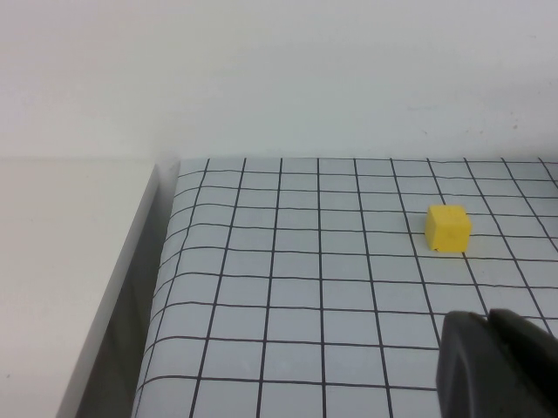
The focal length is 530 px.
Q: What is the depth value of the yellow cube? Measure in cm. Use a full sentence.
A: The depth of the yellow cube is 49.8 cm.
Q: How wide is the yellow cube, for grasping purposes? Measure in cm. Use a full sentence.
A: The yellow cube is roughly 4.3 cm across.
